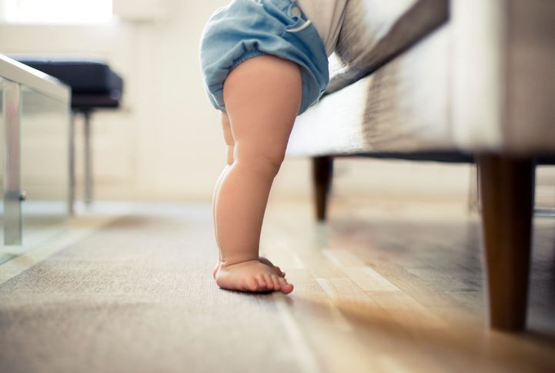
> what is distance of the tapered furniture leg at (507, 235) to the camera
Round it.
36 in
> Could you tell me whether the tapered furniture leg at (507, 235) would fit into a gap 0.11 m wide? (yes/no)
yes
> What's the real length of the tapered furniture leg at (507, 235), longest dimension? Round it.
7 in
